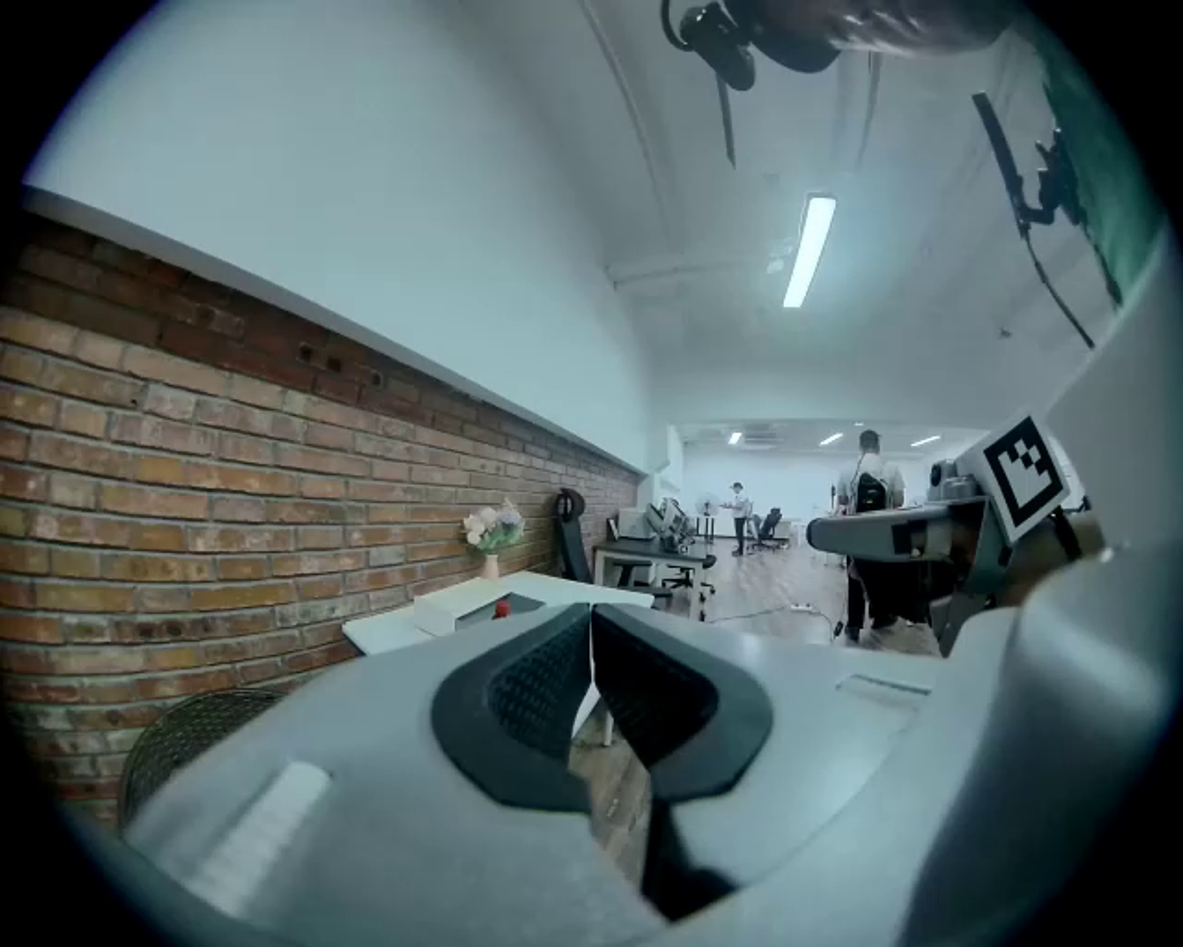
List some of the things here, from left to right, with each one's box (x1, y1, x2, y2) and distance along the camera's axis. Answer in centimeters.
- white box: [412, 579, 542, 636]; 56.3 cm
- white flower bouquet: [462, 499, 523, 555]; 92.5 cm
- gray desk: [593, 538, 710, 607]; 193.1 cm
- white box: [617, 507, 654, 540]; 243.4 cm
- black office chair: [752, 509, 786, 549]; 526.7 cm

